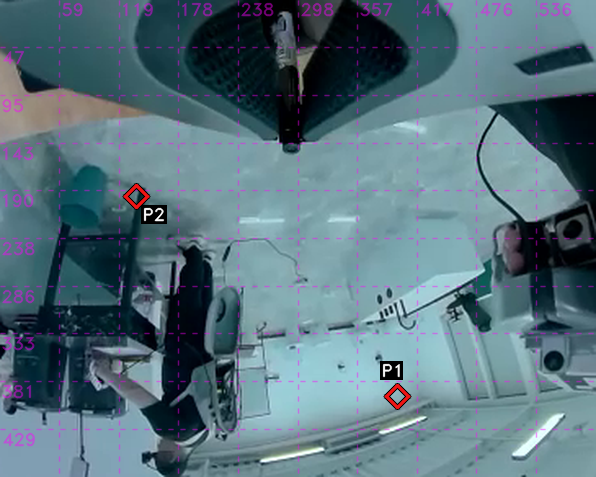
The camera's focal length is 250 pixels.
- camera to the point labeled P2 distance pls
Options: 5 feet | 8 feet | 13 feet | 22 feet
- 5 feet
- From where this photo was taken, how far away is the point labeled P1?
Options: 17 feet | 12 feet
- 17 feet
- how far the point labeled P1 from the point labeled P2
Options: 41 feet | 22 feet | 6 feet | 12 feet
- 22 feet
